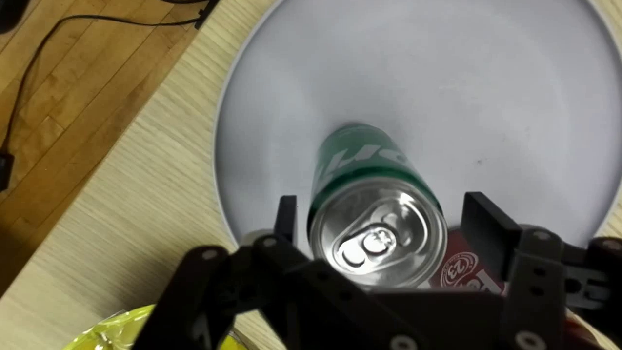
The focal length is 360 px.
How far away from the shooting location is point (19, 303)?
29.0 cm

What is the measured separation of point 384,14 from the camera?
217 millimetres

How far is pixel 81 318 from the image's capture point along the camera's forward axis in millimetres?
294

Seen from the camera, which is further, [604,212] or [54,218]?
[54,218]

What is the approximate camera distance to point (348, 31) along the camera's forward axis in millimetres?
220

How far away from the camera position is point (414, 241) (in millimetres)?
145

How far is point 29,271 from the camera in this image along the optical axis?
0.280m

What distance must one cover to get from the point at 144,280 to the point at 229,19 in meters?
0.204

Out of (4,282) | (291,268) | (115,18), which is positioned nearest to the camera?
(291,268)

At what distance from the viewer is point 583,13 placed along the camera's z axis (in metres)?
0.213

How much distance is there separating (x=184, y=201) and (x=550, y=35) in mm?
262

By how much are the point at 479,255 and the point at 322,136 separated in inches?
4.95

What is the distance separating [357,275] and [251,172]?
0.399ft

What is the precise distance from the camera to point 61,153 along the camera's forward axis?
3.465ft

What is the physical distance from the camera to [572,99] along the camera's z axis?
0.749 ft

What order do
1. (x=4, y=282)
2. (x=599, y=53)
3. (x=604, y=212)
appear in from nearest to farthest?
1. (x=599, y=53)
2. (x=604, y=212)
3. (x=4, y=282)

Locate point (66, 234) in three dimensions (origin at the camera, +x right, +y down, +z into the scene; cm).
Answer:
(-18.3, 4.5, 26.9)

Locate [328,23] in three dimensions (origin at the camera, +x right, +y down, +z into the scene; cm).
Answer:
(1.0, -9.2, 21.8)

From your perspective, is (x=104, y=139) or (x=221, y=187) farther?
(x=104, y=139)

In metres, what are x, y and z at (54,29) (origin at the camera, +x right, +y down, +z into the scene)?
(-0.678, -0.385, 0.954)

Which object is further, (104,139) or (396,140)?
(104,139)

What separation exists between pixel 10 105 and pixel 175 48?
0.509m

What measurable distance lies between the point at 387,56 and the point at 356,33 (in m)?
0.024
